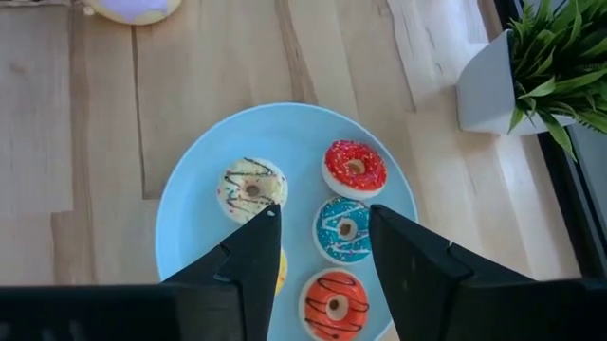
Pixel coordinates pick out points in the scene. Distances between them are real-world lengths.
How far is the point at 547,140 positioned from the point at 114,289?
37.8 cm

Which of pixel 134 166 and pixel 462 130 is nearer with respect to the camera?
pixel 134 166

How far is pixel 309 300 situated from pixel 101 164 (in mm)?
173

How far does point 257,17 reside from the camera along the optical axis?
0.876ft

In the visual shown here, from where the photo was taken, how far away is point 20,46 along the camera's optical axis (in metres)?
0.22

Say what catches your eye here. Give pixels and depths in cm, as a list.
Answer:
- light-blue plate [190, 213]: 21.4 cm

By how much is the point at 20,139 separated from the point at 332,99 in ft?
0.75

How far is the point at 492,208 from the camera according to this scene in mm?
277

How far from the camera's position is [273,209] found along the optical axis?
10.1 centimetres

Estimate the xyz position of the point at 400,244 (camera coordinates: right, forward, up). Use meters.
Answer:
(0.026, 0.080, -0.020)

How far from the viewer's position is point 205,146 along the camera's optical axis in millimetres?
220

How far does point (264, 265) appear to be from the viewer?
0.08m

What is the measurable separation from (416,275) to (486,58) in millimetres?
246

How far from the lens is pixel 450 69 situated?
0.30 metres

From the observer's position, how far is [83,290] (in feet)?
0.12

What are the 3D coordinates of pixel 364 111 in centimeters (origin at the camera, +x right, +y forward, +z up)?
(5.4, 26.9, 5.1)

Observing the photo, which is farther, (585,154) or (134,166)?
(585,154)
